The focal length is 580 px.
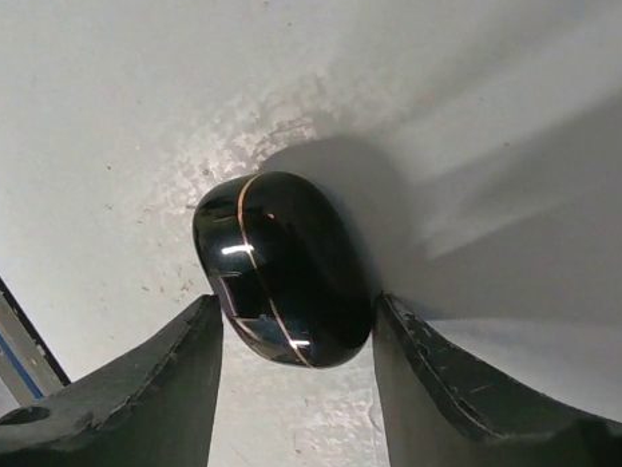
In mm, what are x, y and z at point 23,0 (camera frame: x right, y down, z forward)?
(-95, -77, 187)

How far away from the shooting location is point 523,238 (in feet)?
0.384

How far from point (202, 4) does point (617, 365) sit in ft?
0.406

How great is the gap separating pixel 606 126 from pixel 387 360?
65 millimetres

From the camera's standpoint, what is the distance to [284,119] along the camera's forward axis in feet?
0.464

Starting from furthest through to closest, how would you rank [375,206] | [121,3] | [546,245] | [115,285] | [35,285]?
[35,285] → [115,285] → [121,3] → [375,206] → [546,245]

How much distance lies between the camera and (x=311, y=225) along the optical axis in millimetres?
135

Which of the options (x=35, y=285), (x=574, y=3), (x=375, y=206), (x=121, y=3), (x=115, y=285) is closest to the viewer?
(x=574, y=3)

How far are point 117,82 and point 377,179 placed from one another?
94mm

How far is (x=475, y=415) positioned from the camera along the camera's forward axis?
0.073 metres

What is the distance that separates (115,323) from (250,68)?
6.57 inches

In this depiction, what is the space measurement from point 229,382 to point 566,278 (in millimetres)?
144

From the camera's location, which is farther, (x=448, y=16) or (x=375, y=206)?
(x=375, y=206)

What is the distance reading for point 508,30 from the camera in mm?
100

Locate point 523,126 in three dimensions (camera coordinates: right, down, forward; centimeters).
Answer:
(3.9, -2.0, 10.6)

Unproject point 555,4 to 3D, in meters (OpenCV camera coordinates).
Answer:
(0.040, -0.037, 0.094)

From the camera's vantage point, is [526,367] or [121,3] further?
[121,3]

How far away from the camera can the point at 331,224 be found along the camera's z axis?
0.138 metres

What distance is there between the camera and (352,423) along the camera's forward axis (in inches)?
7.27

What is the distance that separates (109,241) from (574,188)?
7.11 inches

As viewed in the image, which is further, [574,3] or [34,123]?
[34,123]

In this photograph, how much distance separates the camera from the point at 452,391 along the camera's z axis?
0.276 ft

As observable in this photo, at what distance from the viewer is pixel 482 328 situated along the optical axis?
134mm
